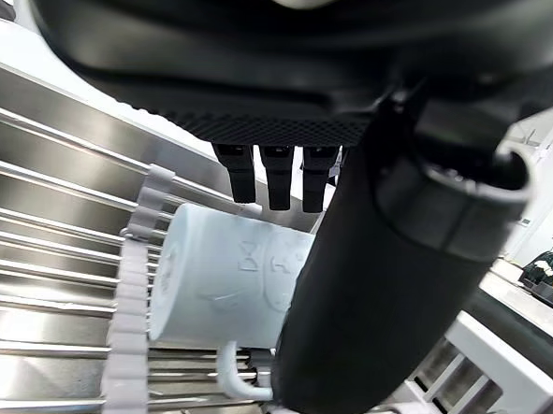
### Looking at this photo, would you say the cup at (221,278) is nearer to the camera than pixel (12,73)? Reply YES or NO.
YES

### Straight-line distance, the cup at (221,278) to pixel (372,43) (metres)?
0.089

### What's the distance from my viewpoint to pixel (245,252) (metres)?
0.113

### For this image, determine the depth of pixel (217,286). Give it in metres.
0.105

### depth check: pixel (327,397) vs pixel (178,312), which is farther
pixel (178,312)

